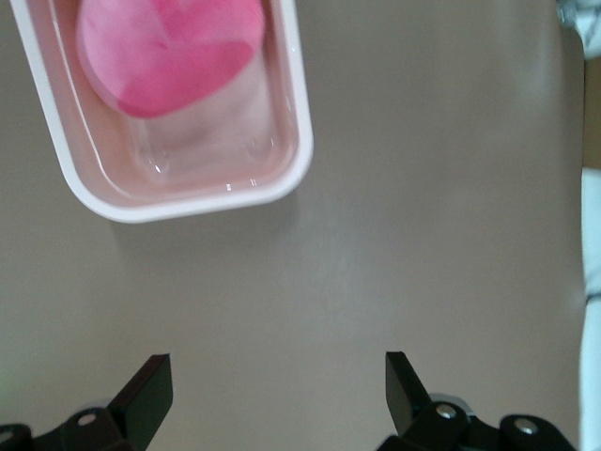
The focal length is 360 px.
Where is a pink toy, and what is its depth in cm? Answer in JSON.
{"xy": [155, 55], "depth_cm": 36.6}
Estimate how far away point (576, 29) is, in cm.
49.3
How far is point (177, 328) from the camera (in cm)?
52.5
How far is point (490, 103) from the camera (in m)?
0.503
